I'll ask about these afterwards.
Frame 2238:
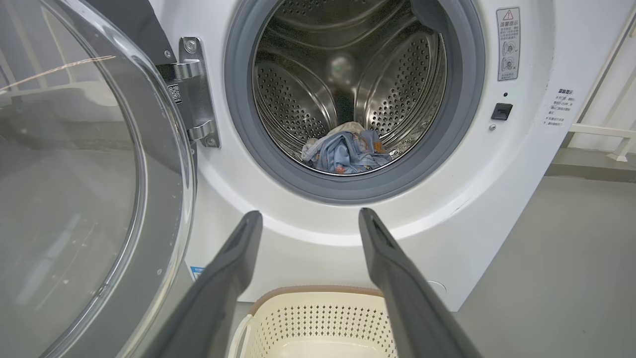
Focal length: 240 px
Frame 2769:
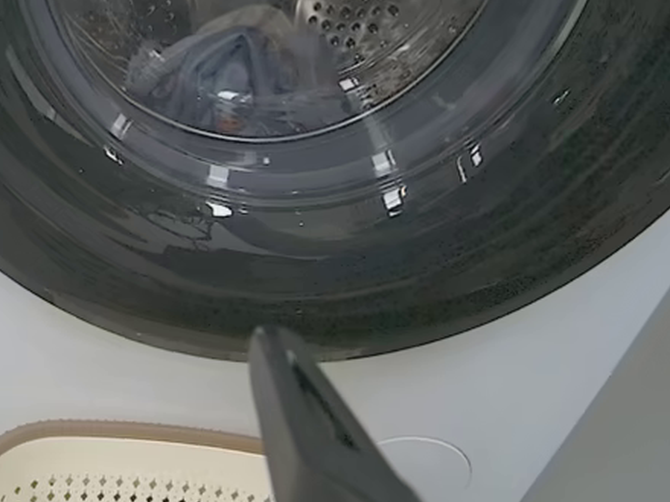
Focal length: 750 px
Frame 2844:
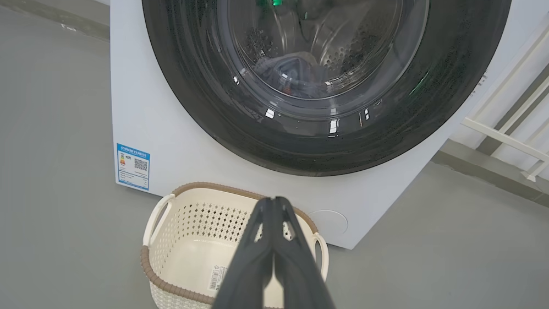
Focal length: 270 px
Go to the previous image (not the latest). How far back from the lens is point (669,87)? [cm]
Depth: 40.8 centimeters.
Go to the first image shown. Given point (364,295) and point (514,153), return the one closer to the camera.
Point (514,153), it seems.
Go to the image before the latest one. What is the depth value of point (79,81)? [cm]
It's roughly 39.4 centimeters from the lens.
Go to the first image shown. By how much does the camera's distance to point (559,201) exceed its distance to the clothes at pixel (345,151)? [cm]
Looks like 47.0 centimeters.
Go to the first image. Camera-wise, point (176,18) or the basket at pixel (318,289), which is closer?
Closer: point (176,18)
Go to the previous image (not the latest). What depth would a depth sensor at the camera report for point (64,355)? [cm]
Approximately 48.0 centimeters.
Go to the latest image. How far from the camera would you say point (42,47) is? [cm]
Close to 82.4 centimeters.
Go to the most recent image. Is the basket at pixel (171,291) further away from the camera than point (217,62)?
No
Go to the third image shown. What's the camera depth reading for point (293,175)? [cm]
About 52.0 centimeters from the camera.
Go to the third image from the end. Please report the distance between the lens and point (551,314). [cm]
That's 51.8 centimeters.
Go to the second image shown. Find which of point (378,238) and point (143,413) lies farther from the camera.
It's point (143,413).
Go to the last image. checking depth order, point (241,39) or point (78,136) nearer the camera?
Point (241,39), I think.
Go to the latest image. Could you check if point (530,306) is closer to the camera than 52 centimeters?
No
